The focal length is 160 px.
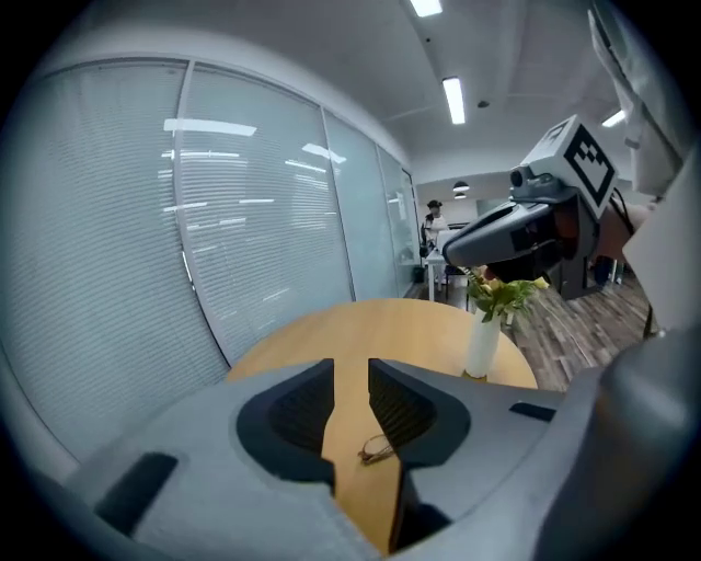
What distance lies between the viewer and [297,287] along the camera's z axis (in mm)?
984

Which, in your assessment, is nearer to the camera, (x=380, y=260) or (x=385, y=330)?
(x=385, y=330)

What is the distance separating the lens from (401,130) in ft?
9.28

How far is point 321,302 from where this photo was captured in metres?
1.15

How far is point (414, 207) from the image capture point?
335.7 cm

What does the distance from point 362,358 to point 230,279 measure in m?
0.67

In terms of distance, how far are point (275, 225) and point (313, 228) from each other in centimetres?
28.9

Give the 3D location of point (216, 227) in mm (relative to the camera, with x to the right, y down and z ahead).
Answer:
(-608, -232, 601)

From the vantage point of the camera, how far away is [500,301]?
245mm

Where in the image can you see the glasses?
(375, 447)

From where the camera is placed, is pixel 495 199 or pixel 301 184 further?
pixel 495 199

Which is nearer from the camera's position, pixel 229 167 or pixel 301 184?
pixel 229 167

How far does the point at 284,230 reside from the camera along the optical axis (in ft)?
2.95

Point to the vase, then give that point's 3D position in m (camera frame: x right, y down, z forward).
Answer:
(482, 340), at (0.282, 0.133, 0.291)

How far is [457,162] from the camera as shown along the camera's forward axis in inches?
113.26

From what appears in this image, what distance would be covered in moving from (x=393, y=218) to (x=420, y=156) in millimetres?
2400

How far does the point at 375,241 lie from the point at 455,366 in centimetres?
154.2

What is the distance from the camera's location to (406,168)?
298.1 centimetres

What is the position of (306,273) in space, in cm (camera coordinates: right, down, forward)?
(-29.6, -3.6, 104.1)
